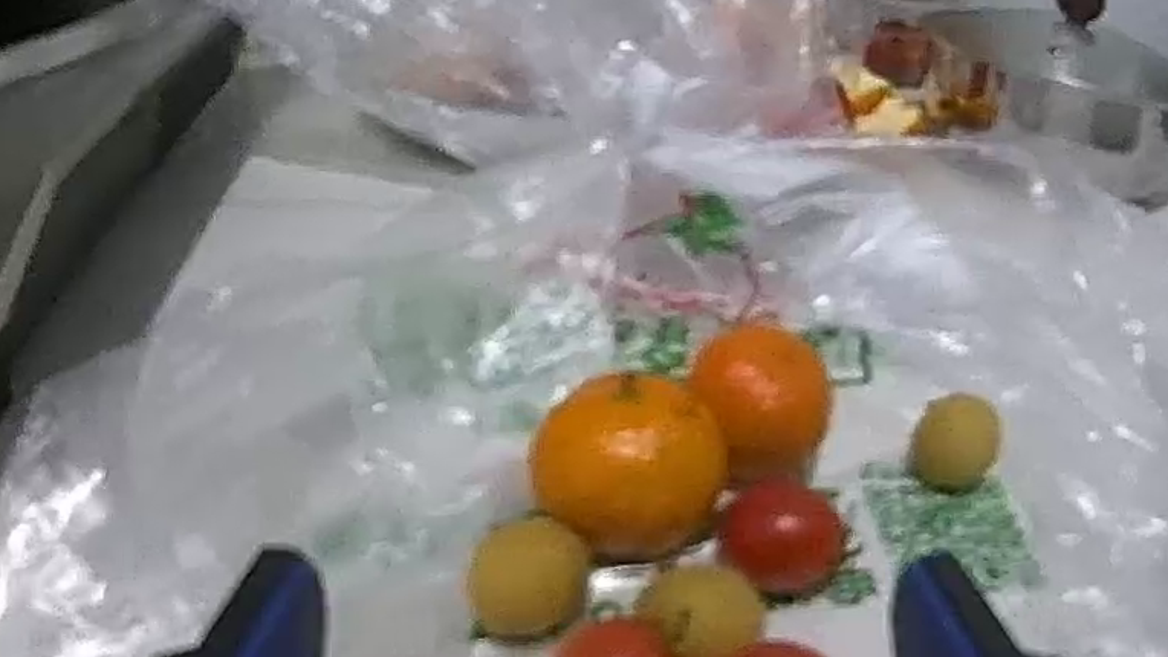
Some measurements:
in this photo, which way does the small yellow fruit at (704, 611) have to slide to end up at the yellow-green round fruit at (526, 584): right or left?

Left

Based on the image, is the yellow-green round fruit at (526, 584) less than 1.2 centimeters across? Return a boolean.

False

